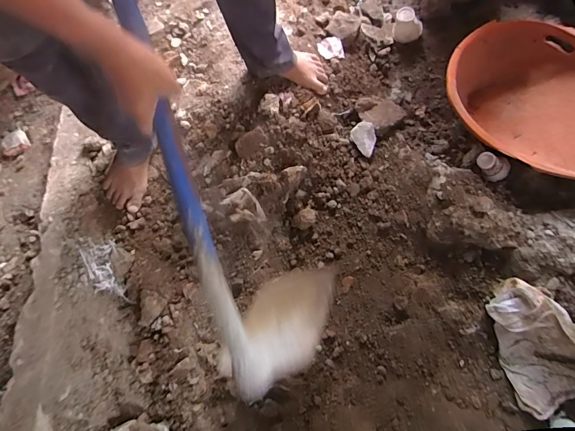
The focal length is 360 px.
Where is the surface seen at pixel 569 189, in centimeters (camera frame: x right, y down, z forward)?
(69.3, -6.5, 84.6)

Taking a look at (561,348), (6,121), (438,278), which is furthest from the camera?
(6,121)

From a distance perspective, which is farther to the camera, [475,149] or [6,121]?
[6,121]

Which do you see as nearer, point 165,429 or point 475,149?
point 165,429

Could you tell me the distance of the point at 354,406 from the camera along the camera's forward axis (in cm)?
81.7

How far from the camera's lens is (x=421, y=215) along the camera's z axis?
89.5cm

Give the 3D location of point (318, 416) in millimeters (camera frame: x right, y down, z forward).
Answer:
(72, 448, 810)

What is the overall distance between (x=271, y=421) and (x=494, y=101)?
39.65 inches

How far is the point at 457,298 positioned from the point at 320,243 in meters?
0.358

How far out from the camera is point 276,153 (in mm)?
889

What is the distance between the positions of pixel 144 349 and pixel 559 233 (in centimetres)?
95.1

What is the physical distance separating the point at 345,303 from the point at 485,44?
2.794 ft

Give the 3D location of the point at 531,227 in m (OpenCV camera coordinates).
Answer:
(0.561, 0.027, 0.800)

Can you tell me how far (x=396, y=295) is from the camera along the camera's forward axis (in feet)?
2.903

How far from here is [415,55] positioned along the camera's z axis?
3.450 feet

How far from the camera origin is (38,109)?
103.4cm

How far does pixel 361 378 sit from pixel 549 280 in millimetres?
470

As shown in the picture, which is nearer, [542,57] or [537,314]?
[537,314]

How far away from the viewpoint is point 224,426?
0.802 m

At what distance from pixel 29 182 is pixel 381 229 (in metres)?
0.939

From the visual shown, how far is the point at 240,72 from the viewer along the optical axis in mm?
957

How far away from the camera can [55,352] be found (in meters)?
0.795

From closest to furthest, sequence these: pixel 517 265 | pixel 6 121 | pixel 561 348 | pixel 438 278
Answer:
pixel 561 348, pixel 517 265, pixel 438 278, pixel 6 121
